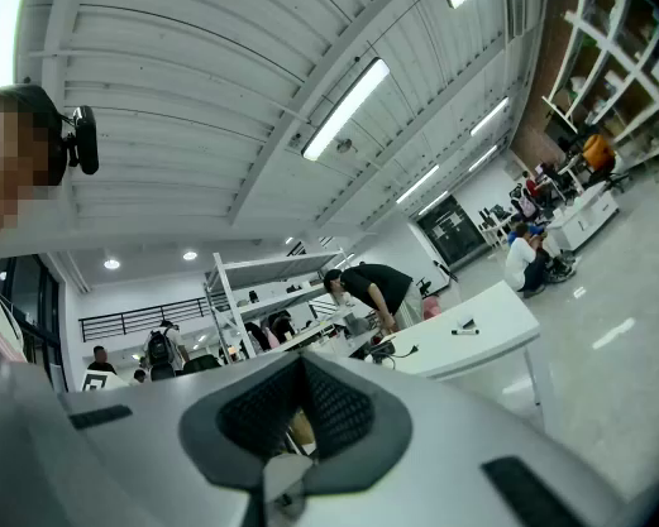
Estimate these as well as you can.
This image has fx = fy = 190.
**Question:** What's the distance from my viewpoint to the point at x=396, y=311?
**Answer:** 157.0 cm

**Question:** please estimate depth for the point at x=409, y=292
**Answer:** 157.4 cm

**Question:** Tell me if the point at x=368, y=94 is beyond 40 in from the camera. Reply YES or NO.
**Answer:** YES

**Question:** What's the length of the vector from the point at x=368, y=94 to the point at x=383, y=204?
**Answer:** 370.7 cm

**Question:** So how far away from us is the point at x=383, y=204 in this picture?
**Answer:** 493.1 cm

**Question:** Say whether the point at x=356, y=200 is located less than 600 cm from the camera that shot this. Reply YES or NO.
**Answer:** YES

